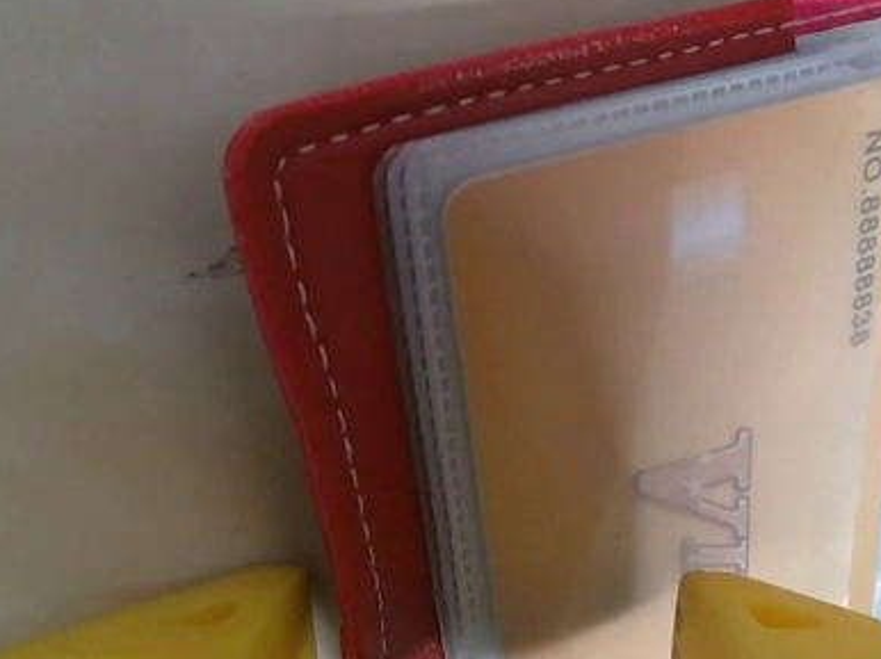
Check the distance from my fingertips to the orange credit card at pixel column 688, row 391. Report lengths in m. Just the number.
0.030
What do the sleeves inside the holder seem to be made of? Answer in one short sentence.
They seem to be made of clear, flexible plastic.
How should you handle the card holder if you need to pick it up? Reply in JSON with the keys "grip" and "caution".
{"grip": "close your fingers gently on the cover's stitched edge", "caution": "avoid creasing the clear sleeves or bending what is inside"}
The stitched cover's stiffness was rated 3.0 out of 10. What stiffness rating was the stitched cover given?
3.0 out of 10
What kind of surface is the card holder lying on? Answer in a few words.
A plain, pale beige-grey surface
